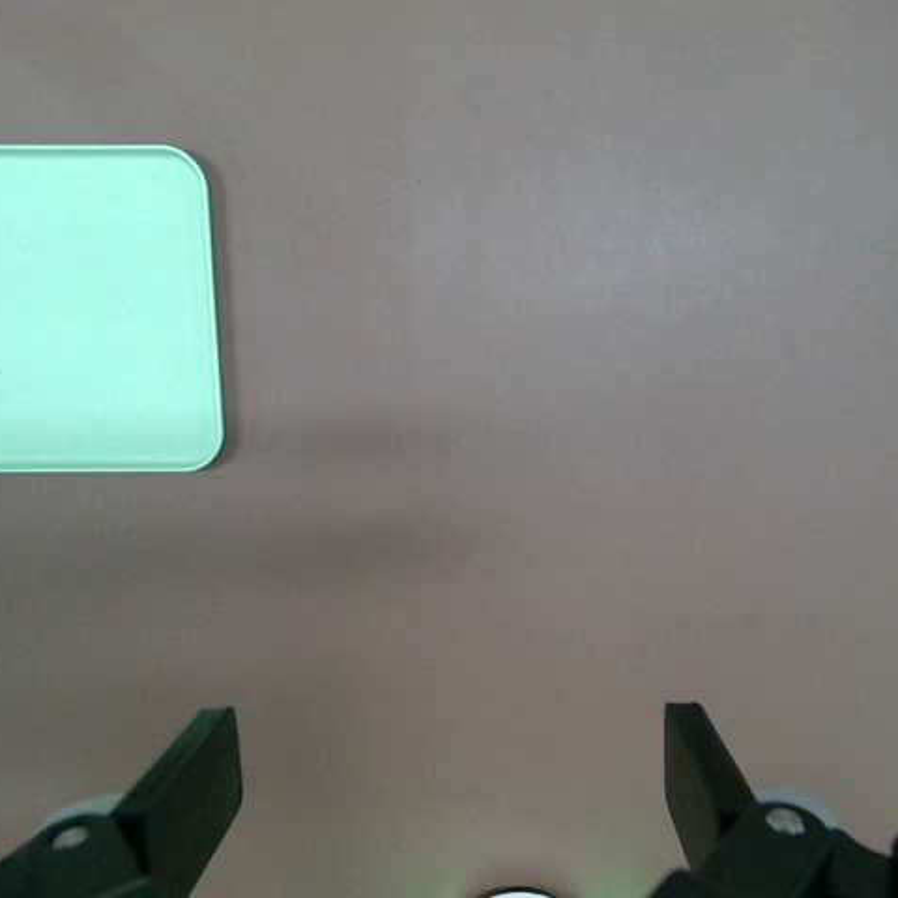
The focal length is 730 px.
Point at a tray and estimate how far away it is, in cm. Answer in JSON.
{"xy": [57, 317], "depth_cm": 60.2}
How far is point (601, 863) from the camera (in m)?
0.693
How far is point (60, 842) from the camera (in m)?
0.101
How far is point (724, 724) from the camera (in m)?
0.669
